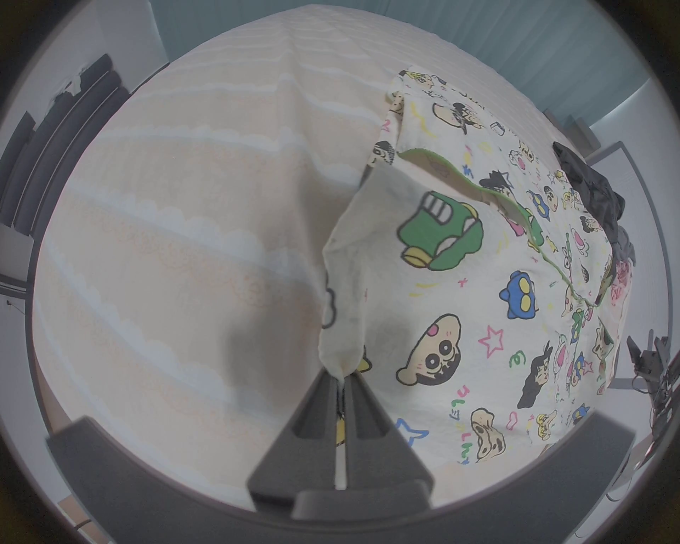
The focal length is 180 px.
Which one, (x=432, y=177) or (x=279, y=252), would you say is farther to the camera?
(x=432, y=177)

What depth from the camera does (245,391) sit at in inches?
2.95

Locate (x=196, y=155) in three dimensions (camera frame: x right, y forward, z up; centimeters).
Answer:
(-10.6, 10.0, 8.7)

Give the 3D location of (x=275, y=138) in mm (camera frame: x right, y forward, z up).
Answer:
(-45, 107, 94)

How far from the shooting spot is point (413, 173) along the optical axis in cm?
11.8

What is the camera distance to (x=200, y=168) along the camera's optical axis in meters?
0.099

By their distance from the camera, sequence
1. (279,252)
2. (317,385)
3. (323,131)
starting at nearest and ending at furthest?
(317,385) → (279,252) → (323,131)

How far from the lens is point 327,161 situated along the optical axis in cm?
10.9

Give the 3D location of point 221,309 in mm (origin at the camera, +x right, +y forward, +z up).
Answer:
(-59, 82, -19)

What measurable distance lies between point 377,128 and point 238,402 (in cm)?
20.6

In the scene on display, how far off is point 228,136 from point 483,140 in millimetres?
259

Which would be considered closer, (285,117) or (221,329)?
(221,329)

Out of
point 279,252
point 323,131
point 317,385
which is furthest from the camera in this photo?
point 323,131

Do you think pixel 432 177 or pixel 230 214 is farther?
pixel 432 177

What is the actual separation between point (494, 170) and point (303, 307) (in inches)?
7.40

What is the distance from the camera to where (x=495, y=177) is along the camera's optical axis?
11.2 centimetres

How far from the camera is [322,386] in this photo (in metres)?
0.070

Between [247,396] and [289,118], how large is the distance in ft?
0.614

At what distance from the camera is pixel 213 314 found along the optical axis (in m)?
0.081

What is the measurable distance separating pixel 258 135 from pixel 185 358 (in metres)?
0.152

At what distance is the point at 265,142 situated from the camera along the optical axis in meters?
0.107

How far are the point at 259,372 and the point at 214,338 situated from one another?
0.028 metres

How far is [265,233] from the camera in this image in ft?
0.310
